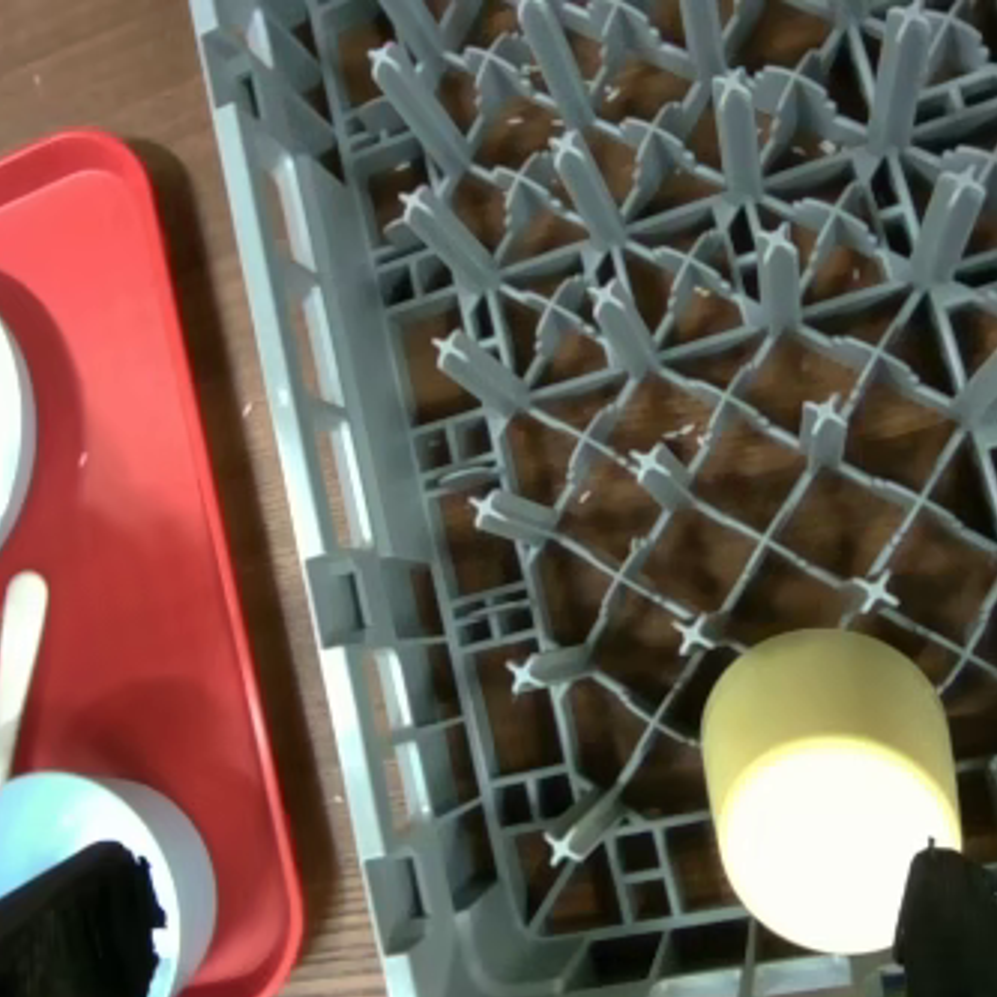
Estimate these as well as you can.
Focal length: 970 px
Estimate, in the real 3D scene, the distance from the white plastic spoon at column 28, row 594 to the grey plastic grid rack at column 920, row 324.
approx 40.1 centimeters
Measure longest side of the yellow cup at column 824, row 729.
About 8.7 centimeters, I think.
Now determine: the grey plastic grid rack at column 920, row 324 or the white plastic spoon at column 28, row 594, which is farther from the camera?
It's the white plastic spoon.
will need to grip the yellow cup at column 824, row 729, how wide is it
5.8 centimeters
